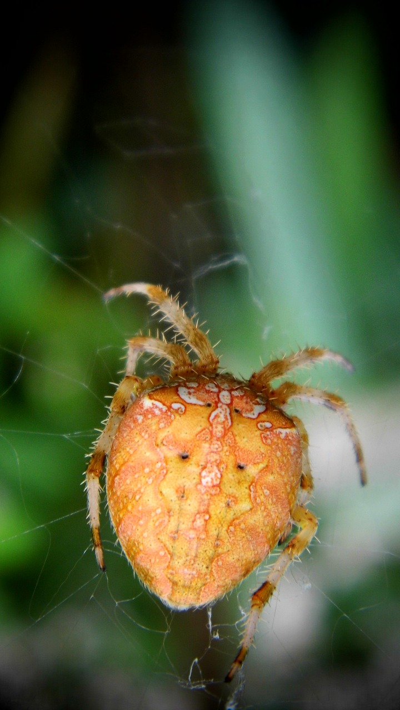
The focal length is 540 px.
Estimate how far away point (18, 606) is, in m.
0.038
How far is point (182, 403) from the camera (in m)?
0.029
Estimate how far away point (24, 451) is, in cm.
3.9
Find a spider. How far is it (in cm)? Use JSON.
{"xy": [205, 468], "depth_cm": 2.7}
